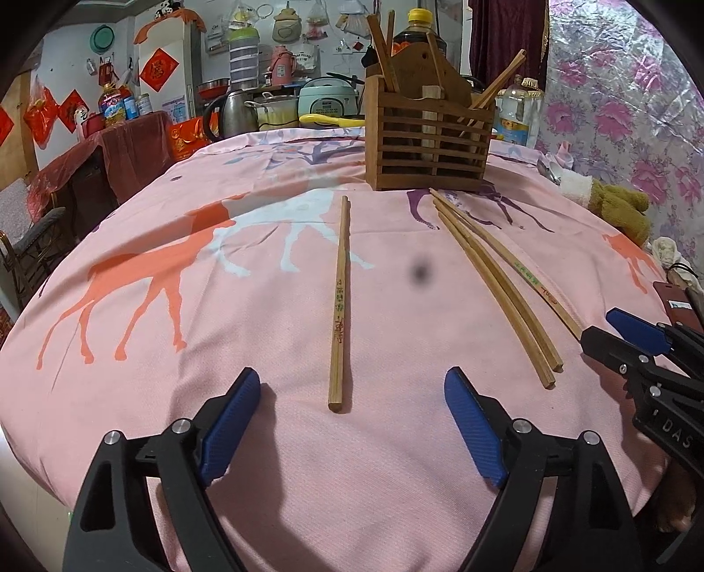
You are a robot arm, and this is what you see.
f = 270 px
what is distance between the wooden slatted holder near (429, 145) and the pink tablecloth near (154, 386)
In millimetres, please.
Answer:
The segment joining the wooden slatted holder near (429, 145) and the pink tablecloth near (154, 386) has a length of 324 millimeters.
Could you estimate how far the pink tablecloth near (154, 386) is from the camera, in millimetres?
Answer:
The estimated depth of the pink tablecloth near (154, 386) from the camera is 108 millimeters.
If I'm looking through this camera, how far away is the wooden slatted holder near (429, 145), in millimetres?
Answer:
By my estimate, the wooden slatted holder near (429, 145) is 258 millimeters from the camera.
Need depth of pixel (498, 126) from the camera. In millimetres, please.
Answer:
Pixel (498, 126) sits 669 millimeters from the camera.
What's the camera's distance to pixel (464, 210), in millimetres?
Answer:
From where the picture was taken, pixel (464, 210) is about 261 millimeters away.
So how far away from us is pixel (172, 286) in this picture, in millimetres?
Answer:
From where the picture was taken, pixel (172, 286) is about 167 millimeters away.
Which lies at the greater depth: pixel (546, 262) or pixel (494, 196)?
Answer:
Depth comparison of pixel (546, 262) and pixel (494, 196): the farther is pixel (494, 196).
